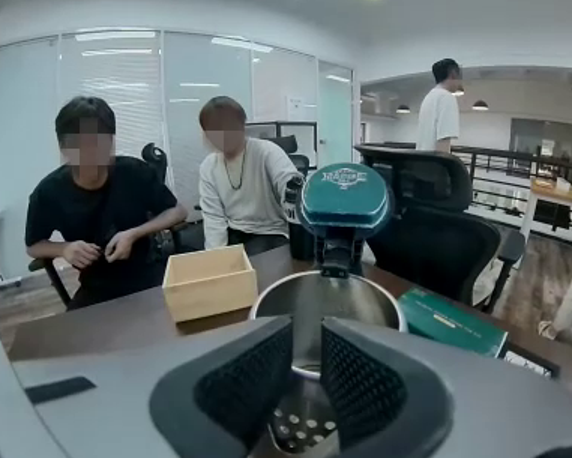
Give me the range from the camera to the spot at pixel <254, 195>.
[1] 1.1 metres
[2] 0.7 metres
1
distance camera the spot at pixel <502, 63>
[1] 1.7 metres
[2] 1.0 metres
1
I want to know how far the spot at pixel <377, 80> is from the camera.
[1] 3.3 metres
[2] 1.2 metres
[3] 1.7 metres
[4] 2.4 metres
1
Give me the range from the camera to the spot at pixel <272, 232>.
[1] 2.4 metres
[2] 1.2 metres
2
